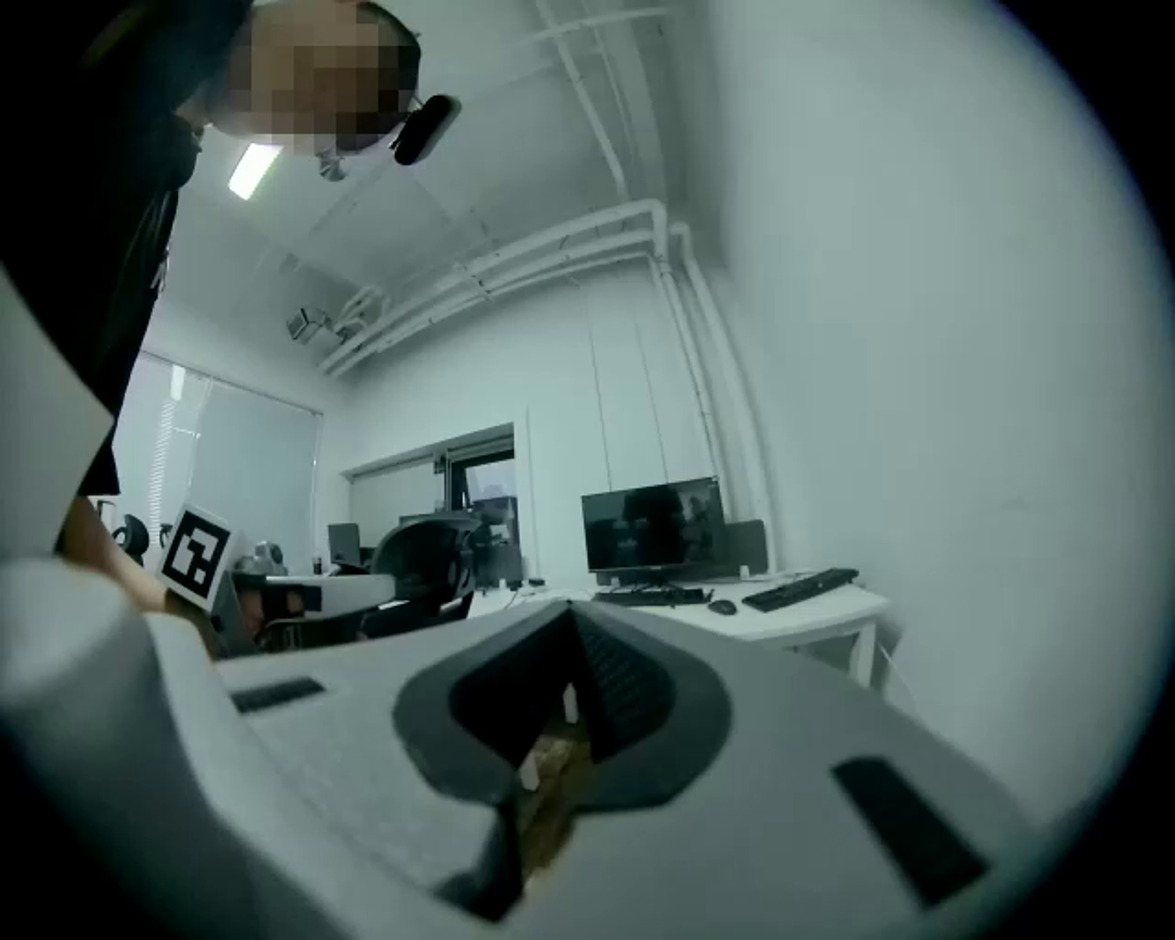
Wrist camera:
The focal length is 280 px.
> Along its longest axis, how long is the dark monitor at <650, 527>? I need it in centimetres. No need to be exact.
60 centimetres.
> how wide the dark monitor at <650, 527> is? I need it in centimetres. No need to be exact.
35 centimetres
